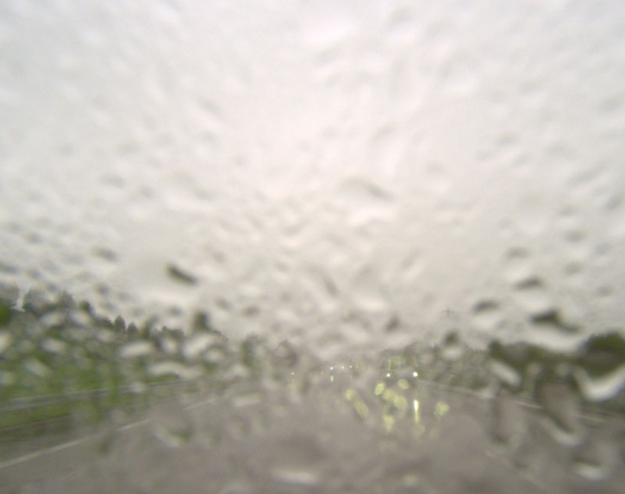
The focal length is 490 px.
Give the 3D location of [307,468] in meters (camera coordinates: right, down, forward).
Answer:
(-0.08, 3.34, 6.97)

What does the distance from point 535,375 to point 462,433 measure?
10.4 m

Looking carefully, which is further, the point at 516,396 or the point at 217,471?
the point at 516,396

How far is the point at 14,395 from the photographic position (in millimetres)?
19470

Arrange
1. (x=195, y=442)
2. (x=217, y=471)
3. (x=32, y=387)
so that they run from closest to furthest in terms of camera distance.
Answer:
(x=217, y=471) → (x=195, y=442) → (x=32, y=387)

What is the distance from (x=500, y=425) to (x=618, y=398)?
365 cm

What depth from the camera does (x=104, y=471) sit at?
24.1 feet

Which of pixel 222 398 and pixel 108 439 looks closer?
pixel 108 439

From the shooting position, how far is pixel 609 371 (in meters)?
14.1

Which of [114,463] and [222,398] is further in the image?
[222,398]

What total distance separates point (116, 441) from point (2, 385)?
1335cm

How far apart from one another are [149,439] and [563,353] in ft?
45.1

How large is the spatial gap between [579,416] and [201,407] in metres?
13.0

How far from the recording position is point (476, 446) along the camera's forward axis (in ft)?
27.7

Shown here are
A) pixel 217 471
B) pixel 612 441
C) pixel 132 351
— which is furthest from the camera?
pixel 132 351

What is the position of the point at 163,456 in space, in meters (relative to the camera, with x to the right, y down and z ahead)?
(-2.72, 3.79, 8.49)

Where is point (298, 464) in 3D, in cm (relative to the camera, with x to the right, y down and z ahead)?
(-23, 347, 737)

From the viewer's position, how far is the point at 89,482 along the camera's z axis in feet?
21.9

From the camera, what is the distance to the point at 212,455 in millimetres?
8489

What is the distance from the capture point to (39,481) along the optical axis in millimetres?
6818

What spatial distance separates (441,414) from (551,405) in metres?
4.44

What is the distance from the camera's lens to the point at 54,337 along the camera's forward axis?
58429 millimetres

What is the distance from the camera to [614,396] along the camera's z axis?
12.3m
